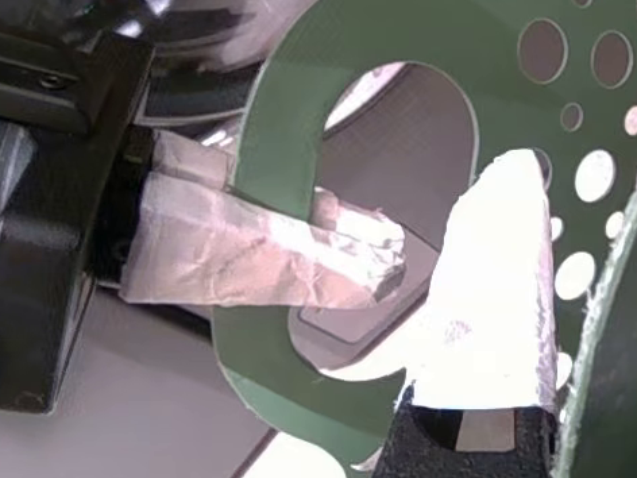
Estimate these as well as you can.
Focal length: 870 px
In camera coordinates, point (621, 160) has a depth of 25.1 cm.
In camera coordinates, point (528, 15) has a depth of 23.7 cm.
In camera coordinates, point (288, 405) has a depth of 27.7 cm.
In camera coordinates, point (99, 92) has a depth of 22.9 cm.
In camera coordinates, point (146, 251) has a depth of 23.5 cm.
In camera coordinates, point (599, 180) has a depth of 25.2 cm.
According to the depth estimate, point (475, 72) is 23.9 cm from the camera.
